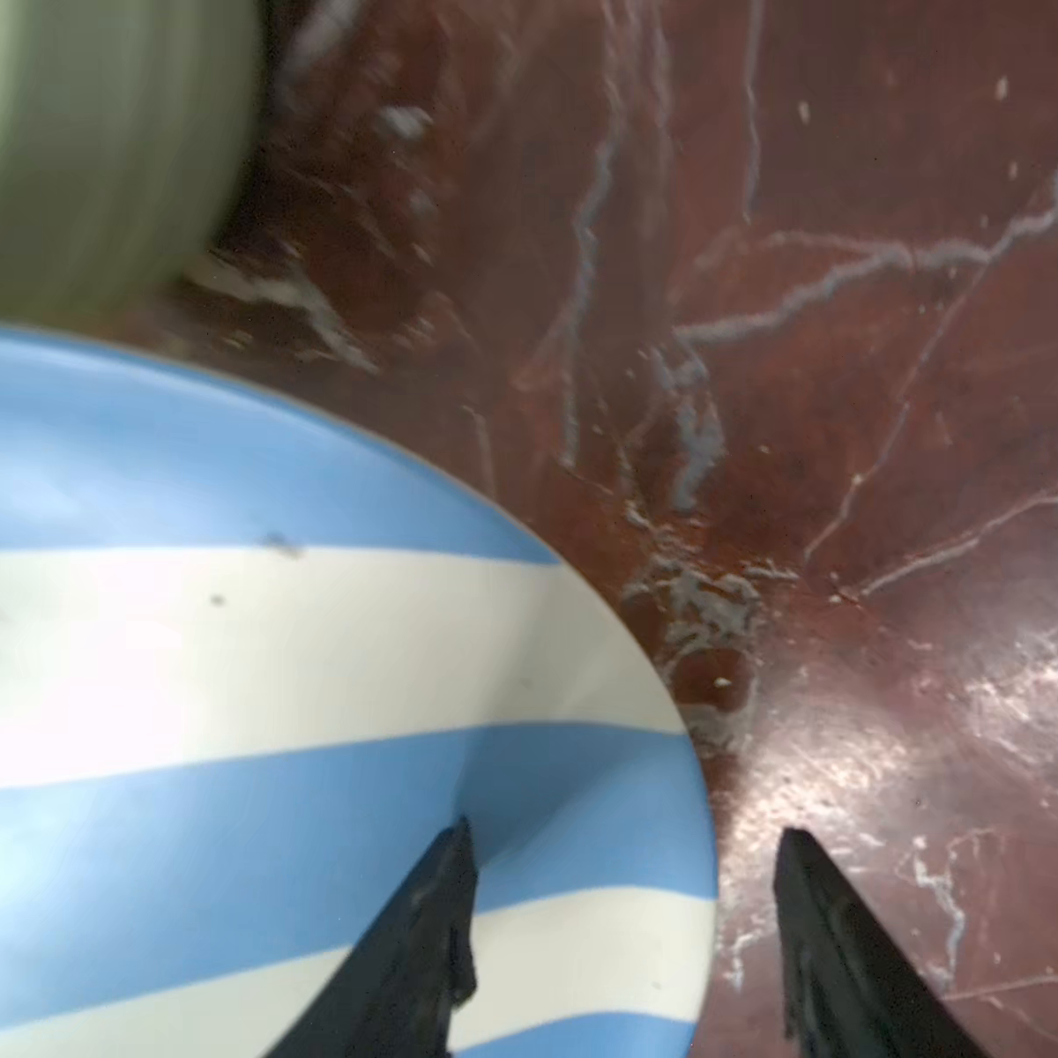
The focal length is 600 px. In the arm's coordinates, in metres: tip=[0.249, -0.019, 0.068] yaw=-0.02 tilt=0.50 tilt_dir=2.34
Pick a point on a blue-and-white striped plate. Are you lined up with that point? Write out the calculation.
Blue-and-white striped plate: at (178, 648)
Going straight down, the gripper lands at: (695, 707)
Gap right in the image ≈ -0.044 m
Gap up in the image ≈ 0.037 m
Image right, in the arm's axes = (cos(yaw), sin(yaw)) = (cos(-0.02), sin(-0.02)) = (1.000, -0.020)
Image up, in the arm's axes = (-sin(yaw), cos(yaw)) = (0.020, 1.000)
Move = gap right × image right + gap up × image up = -0.044 × (1.000, -0.020) + 0.037 × (0.020, 1.000) = (-0.043, 0.038) m
Target = tip + move = (0.249, -0.019) + (-0.043, 0.038) = (0.206, 0.019) m
Length of the move = √((-0.043)² + 0.038²) = 0.057 m
Lined up (within 0.02 m)? 0.057 ≥ 0.02, so no
